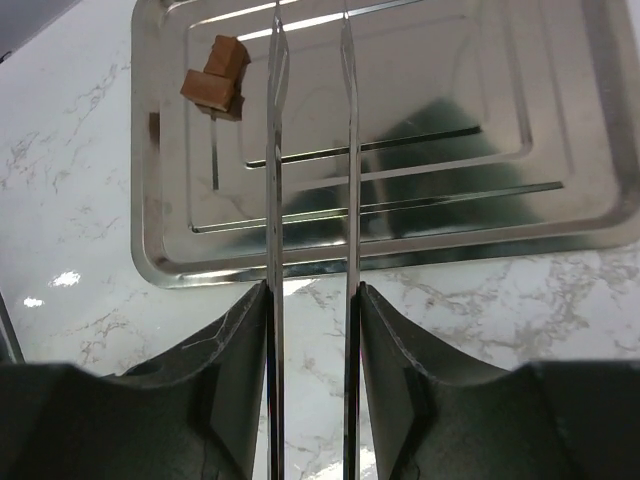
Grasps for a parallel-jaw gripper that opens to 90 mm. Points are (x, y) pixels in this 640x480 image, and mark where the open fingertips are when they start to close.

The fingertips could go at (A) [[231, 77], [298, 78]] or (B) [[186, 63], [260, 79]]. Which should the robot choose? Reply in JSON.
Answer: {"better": "B", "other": "finger_hits_object"}

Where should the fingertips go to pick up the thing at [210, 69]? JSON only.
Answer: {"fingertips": [[172, 77], [264, 89]]}

